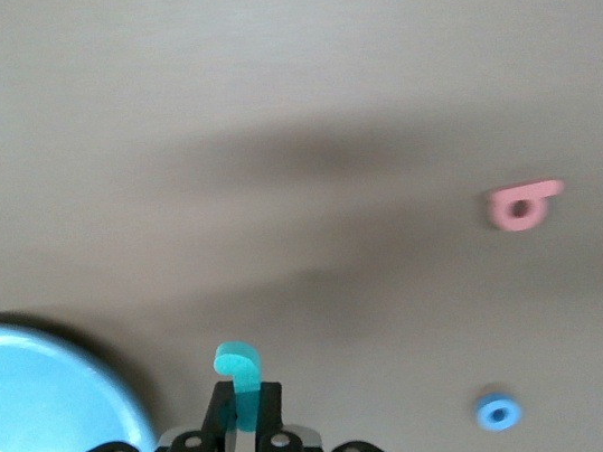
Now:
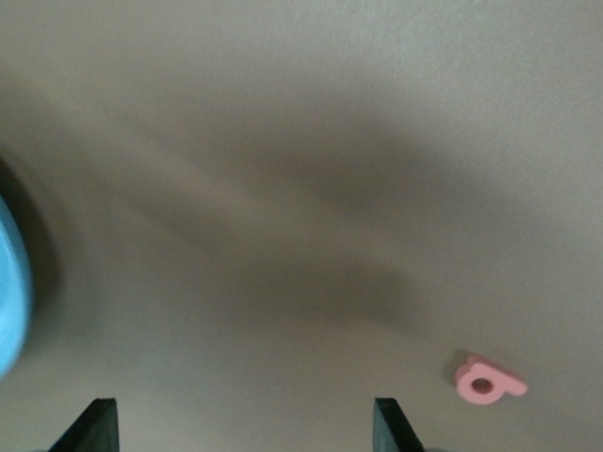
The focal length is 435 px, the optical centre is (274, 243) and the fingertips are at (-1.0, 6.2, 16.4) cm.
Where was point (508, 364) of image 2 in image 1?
[527, 177]
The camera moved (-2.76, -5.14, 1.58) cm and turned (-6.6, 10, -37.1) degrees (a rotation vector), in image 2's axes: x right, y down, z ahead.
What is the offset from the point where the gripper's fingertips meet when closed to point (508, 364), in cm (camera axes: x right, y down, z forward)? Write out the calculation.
Match in image 1: (527, 177)
Lens distortion: small
Without the rotation = (527, 177) rotated by (6.6, -10, 37.1) degrees = (443, 268)
Disparity in y = 268 - 364 = -96 px
Pixels from centre = 268 - 243 = 25 px
Depth = (focal length * move down - pixels from centre * move ahead) / disparity = (435 * (-5.14) - 25 * 1.58) / (-96) = (-2235.9 - 39.5) / (-96) = -2275.4 / (-96) = 23.7 cm
Right of the camera ≈ 12.9 cm
Down from the camera ≈ 6.7 cm
From the fingertips = (right, down, depth) - fingertips = (12.9, 6.7, 23.7) - (-1.0, 6.2, 16.4) = (13.9, 0.5, 7.3) cm
Between the fingers? no
